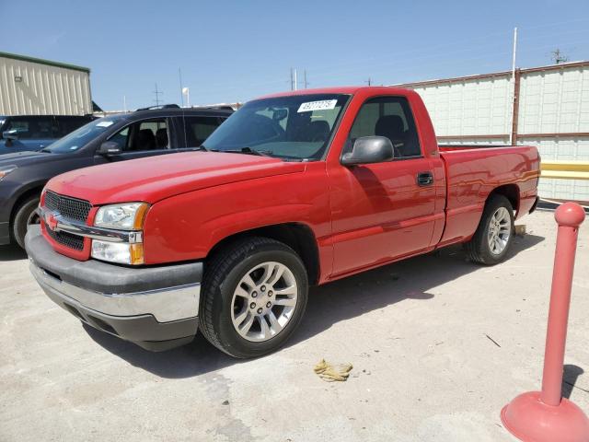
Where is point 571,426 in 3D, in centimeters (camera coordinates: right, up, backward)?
(133, -99, -234)

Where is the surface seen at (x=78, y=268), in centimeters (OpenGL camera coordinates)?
(-126, -28, -285)

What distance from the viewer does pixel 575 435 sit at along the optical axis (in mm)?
2316

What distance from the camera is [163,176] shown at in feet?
9.91

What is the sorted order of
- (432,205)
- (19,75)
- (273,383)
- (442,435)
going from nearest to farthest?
1. (442,435)
2. (273,383)
3. (432,205)
4. (19,75)

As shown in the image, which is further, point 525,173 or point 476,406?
point 525,173

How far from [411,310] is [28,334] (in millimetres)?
3062

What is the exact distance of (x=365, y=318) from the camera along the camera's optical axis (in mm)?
3941

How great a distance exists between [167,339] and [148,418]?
43cm

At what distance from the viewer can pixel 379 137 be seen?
3.44 m

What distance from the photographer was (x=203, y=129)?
7.02 metres

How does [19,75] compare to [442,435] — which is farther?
[19,75]

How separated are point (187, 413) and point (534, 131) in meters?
8.89

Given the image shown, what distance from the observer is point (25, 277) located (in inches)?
204

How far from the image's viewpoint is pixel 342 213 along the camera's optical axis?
351cm

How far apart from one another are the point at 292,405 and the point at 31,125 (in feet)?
31.8

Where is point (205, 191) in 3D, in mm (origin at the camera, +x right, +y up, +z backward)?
(-524, 176, -2863)

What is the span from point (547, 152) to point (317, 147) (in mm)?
7275

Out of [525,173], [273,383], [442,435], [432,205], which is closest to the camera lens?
[442,435]

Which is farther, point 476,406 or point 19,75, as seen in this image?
point 19,75

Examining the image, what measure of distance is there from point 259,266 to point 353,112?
56.8 inches

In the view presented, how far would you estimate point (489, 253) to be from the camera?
17.2 feet

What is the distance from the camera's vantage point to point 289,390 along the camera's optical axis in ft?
9.47
